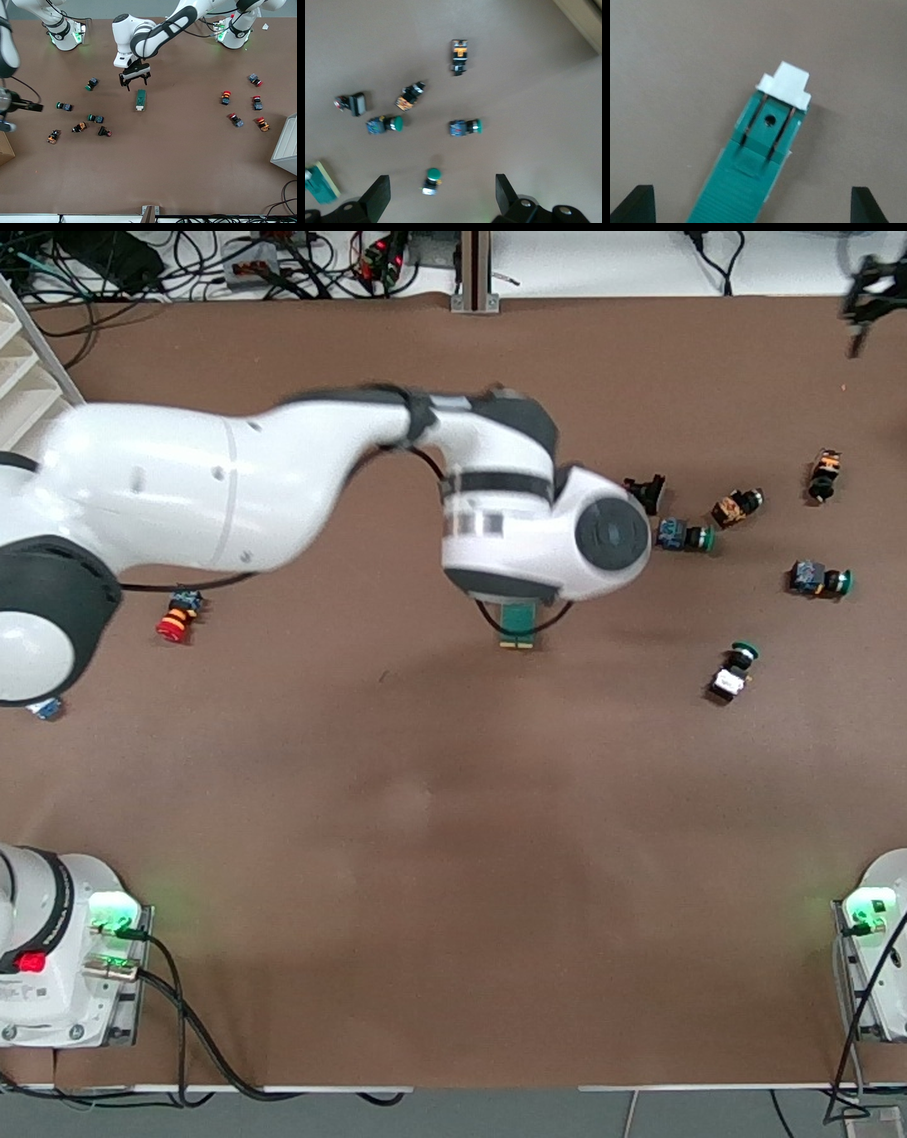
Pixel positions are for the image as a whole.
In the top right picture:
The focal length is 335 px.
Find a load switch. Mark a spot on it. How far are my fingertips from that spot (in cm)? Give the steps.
Where the fingertips would meet: at (752, 205), depth ~ 16.4 cm
Load switch: at (754, 188), depth ~ 24.1 cm
Ahead = object depth - fingertip depth = 24.1 - 16.4 = 7.7 cm
Right of the fingertips ~ -0.3 cm
Down from the fingertips ~ 1.6 cm
Straight-line distance = sqrt(ahead**2 + right**2 + down**2) = sqrt(7.7**2 + (-0.3)**2 + 1.6**2) = 7.9 cm
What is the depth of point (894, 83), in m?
0.300
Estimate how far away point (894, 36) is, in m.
0.313
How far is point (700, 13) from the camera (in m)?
0.313
